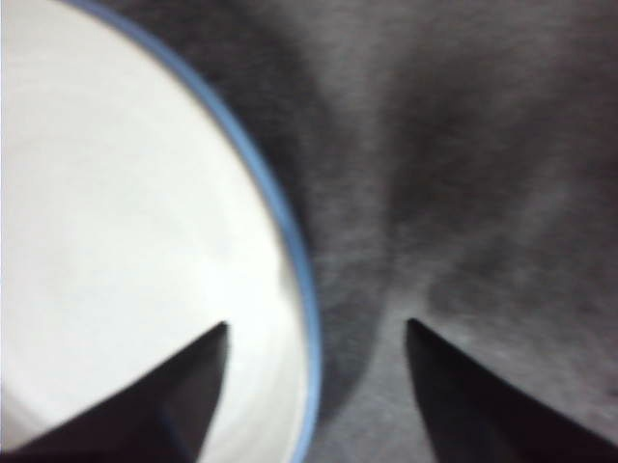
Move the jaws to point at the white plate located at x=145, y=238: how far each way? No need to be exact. The offset is 0.06 metres left and 0.01 metres up.
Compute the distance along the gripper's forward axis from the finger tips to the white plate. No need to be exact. About 0.04 metres along the axis.
